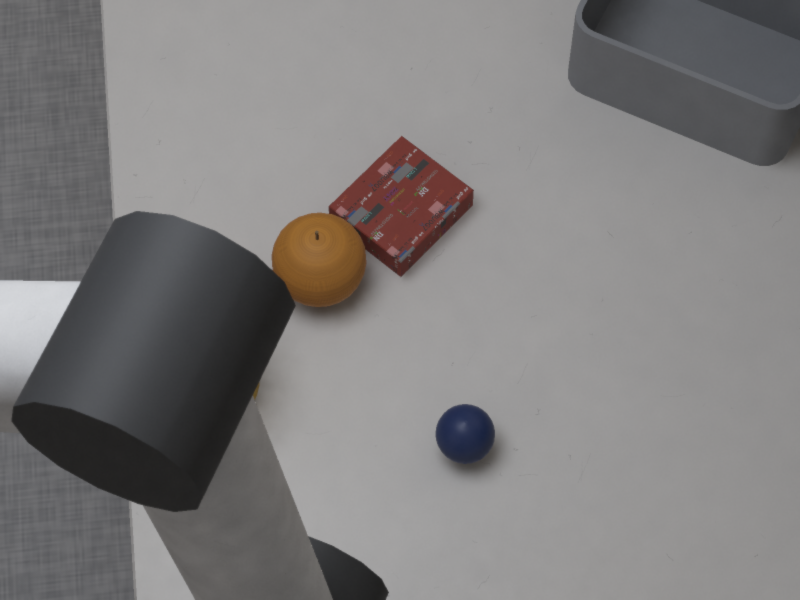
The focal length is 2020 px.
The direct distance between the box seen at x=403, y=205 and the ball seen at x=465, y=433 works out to 0.20 m.
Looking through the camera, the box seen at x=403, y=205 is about 1.53 m away.
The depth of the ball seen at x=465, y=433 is 1.43 m.
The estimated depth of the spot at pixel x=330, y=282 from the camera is 1.47 m.
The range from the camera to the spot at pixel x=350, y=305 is 1.52 m.
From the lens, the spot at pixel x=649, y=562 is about 1.43 m away.
